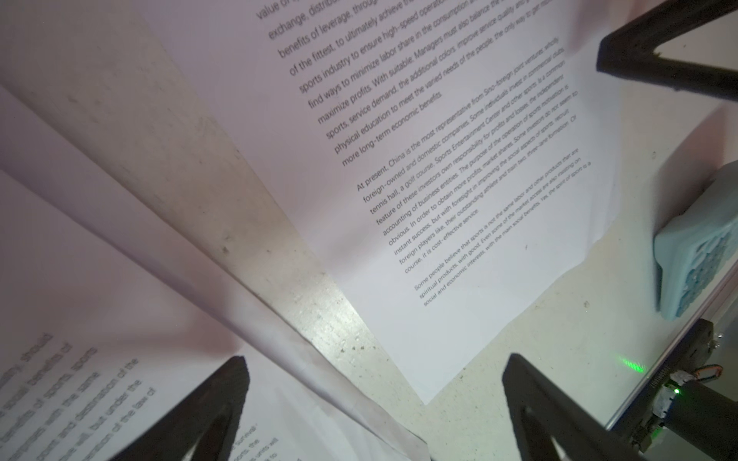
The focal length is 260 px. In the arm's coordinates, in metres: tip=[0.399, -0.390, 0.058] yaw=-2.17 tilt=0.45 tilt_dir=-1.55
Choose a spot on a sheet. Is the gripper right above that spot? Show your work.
Sheet: pixel (421, 122)
Spot straight below the gripper: (338, 316)
Error right in the image ≈ 0.042 m
Error up in the image ≈ 0.089 m
Image right, in the arm's axes = (cos(yaw), sin(yaw)) = (cos(-2.17), sin(-2.17)) = (-0.564, -0.826)
Image up, in the arm's axes = (-sin(yaw), cos(yaw)) = (0.826, -0.564)
Move = error right × image right + error up × image up = 0.042 × (-0.564, -0.826) + 0.089 × (0.826, -0.564) = (0.050, -0.085) m
New position = tip + move = (0.399, -0.390) + (0.050, -0.085) = (0.449, -0.475) m
Length of the move = √(0.050² + (-0.085)²) = 0.099 m
Lined up (within 0.02 m)? 0.099 ≥ 0.02, so no
